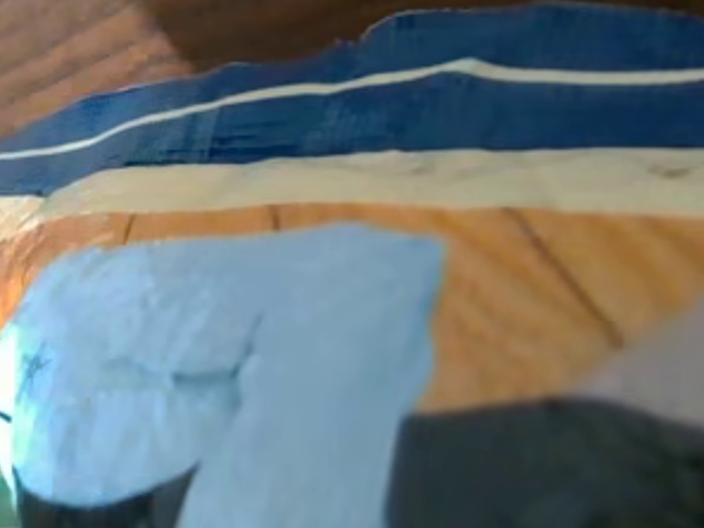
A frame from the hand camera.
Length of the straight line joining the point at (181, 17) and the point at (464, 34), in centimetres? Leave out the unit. 5.5
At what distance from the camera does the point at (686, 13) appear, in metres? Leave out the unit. 0.076
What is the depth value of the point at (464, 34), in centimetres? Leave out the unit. 9.1
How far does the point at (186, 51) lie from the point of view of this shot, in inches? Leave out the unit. 5.0
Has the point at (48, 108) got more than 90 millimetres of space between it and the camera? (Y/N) Y.
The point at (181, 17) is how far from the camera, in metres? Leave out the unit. 0.126
